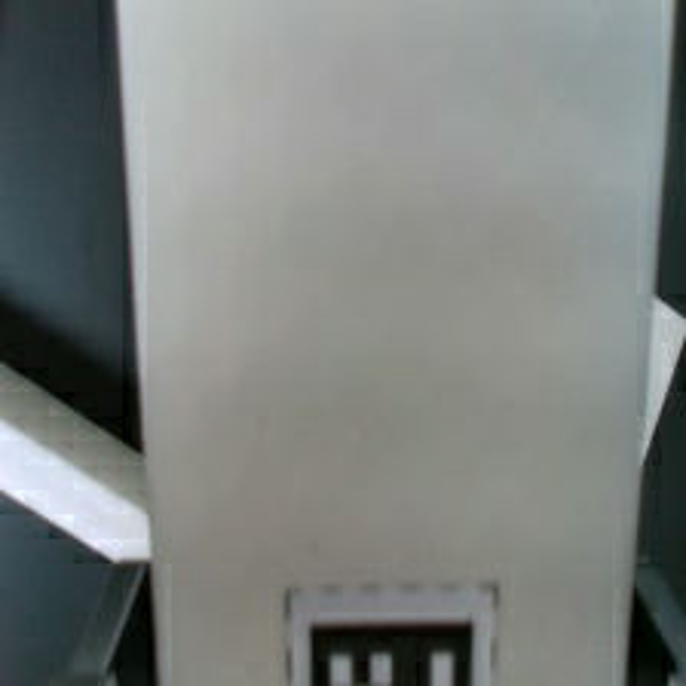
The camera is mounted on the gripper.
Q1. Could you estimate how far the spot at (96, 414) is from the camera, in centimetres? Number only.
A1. 26.3

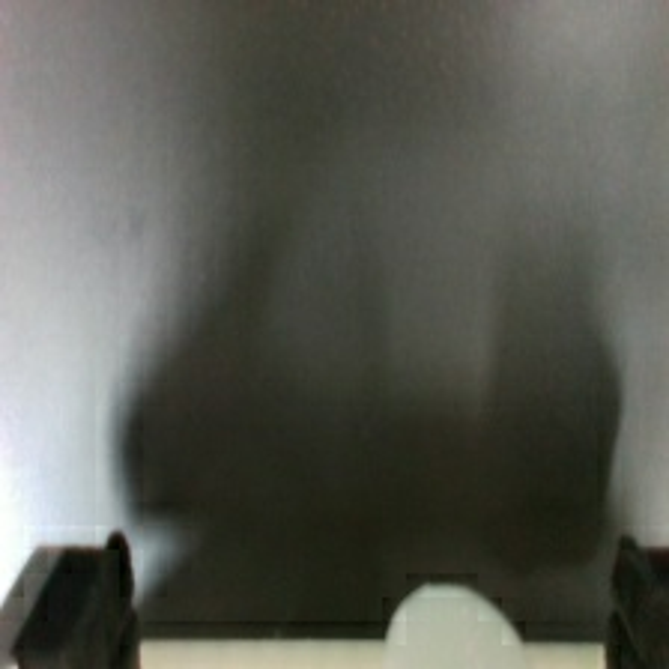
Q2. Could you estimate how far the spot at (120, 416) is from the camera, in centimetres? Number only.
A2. 8.4

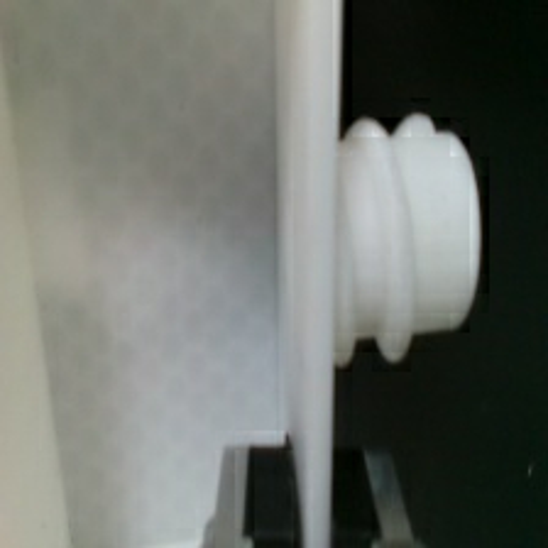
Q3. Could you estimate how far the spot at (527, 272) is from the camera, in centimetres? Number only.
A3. 11.2

